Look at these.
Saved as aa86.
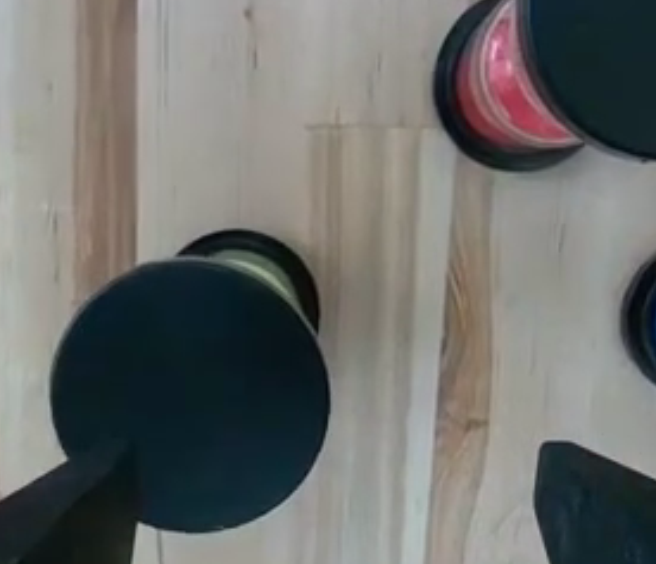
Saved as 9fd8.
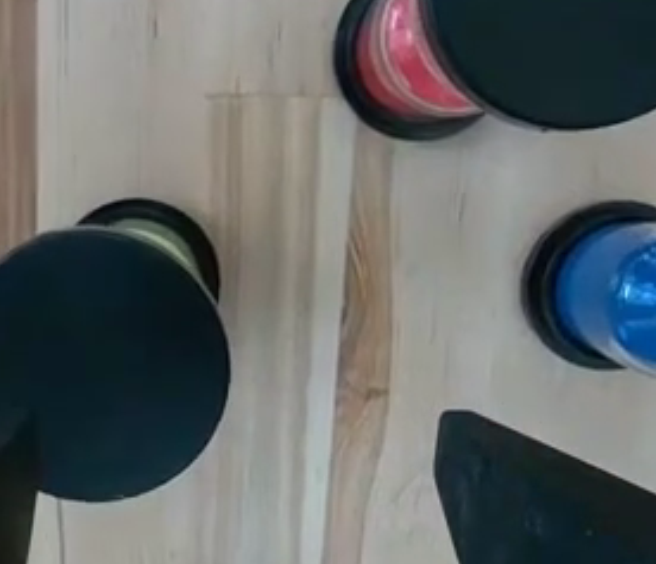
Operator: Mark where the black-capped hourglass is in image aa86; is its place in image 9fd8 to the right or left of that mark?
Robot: left
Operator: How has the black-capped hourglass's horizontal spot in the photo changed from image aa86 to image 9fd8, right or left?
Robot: left
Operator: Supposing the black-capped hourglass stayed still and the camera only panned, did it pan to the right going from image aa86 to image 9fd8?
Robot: yes
